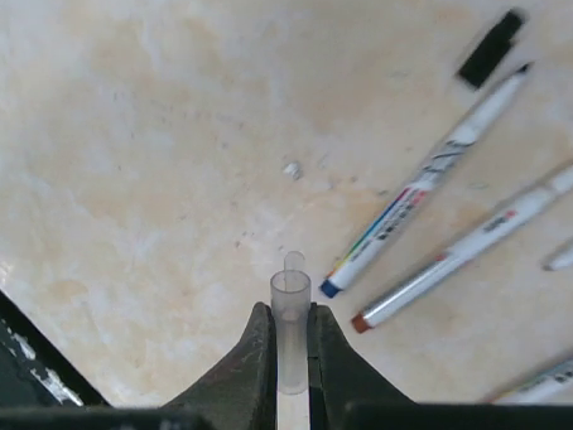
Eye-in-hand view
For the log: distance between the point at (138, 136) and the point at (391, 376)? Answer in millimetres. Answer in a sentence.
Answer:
The real-world distance between the point at (138, 136) and the point at (391, 376) is approximately 174 millimetres.
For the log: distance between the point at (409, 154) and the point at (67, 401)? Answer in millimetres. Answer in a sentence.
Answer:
The real-world distance between the point at (409, 154) and the point at (67, 401) is approximately 228 millimetres.
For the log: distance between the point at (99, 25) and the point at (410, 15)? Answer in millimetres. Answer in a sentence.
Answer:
The real-world distance between the point at (99, 25) and the point at (410, 15) is approximately 151 millimetres.
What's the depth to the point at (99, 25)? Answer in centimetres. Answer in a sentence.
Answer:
The distance between the lens and the point at (99, 25) is 25.3 centimetres.
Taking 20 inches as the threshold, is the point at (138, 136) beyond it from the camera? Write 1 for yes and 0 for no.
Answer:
0
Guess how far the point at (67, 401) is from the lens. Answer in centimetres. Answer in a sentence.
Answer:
The z-distance from the camera to the point at (67, 401) is 27.5 centimetres.
